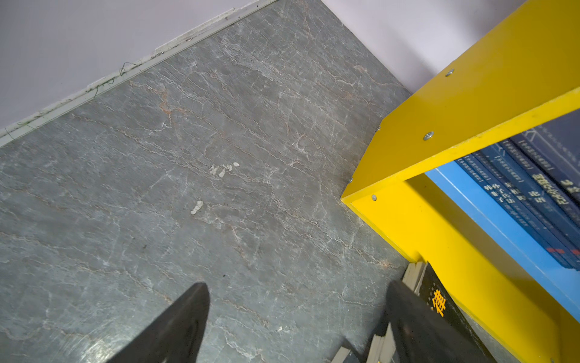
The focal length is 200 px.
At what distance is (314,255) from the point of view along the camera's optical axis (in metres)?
0.273

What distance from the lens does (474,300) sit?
0.339 m

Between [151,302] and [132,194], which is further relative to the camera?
[132,194]

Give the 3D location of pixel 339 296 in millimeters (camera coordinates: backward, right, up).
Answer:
(-268, 60, -144)

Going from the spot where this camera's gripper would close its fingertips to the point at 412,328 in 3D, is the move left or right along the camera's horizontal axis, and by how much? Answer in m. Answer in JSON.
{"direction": "right", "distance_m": 0.045}

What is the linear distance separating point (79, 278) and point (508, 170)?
1.294 feet

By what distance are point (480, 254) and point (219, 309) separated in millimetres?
452

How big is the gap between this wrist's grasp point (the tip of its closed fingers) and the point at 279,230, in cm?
17.4

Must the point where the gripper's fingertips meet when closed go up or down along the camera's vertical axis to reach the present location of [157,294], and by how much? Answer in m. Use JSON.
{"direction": "down", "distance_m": 0.057}

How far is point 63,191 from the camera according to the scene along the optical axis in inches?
7.96

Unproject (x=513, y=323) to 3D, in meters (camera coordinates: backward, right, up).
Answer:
(-0.355, 0.383, -0.236)

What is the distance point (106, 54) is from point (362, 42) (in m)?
0.466

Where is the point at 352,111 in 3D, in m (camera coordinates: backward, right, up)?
(-0.384, 0.110, 0.118)

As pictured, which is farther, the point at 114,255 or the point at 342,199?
the point at 342,199

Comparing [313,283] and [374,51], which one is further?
[374,51]

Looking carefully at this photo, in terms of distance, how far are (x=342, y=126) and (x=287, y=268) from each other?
24.0cm

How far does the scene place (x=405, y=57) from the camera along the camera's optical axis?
0.465 m

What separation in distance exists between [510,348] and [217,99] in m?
0.604

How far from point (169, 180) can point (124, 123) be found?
0.083 meters

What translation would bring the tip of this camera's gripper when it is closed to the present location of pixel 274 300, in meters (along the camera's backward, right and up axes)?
(-0.145, -0.022, -0.082)

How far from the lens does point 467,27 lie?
0.385 meters

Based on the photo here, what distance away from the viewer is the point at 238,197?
261 mm

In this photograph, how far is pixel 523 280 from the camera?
0.397 m

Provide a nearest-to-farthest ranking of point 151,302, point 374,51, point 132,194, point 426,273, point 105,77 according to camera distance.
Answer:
point 151,302 → point 132,194 → point 105,77 → point 426,273 → point 374,51

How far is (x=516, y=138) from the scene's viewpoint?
164 millimetres

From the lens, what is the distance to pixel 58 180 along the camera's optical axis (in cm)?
20.3

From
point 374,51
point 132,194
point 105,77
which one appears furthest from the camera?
point 374,51
